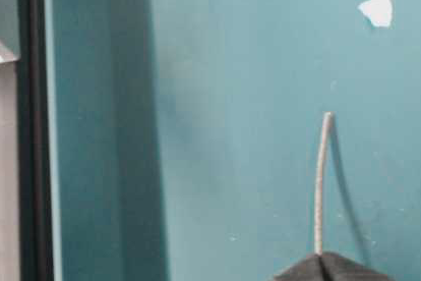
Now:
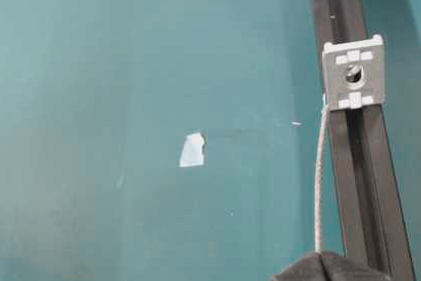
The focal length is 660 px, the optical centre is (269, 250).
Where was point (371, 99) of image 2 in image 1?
out of view
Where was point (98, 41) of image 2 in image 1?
out of view
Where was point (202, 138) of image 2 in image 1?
out of view
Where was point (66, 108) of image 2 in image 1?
out of view
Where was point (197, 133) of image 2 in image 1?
out of view
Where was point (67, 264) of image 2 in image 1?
out of view
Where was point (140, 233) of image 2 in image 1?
out of view
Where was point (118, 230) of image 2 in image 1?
out of view
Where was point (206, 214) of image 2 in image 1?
out of view
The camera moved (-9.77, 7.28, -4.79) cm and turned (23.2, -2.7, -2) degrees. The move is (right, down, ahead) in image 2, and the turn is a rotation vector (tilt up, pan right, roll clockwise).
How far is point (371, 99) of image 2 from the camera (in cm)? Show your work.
In image 1: out of view, so can't triangulate
Estimated depth ≈ 23.1 cm
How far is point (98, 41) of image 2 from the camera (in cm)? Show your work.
In image 1: out of view, so can't triangulate
Estimated depth ≈ 33.7 cm
